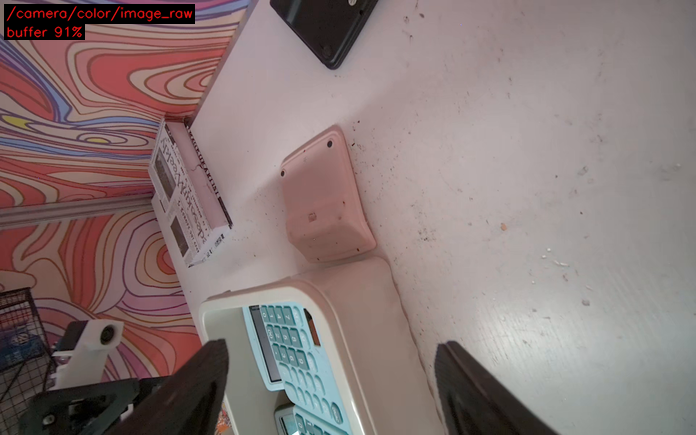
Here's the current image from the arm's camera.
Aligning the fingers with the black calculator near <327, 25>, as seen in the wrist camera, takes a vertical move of fourteen centimetres up.
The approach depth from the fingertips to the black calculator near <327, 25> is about twenty-seven centimetres.
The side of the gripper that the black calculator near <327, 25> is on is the left.
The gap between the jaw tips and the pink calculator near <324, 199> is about twenty-two centimetres.
